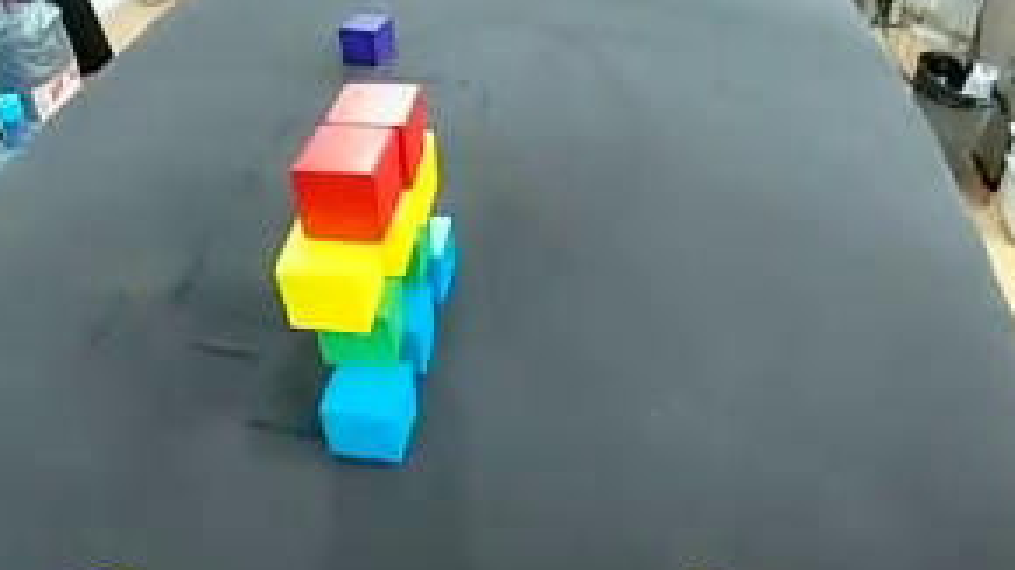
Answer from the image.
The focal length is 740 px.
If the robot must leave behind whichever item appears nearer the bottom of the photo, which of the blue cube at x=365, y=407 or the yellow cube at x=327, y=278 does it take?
the yellow cube
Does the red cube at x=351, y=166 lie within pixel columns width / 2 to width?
no
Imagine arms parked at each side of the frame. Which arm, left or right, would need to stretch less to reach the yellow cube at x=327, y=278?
left
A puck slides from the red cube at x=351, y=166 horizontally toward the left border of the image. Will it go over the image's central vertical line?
no
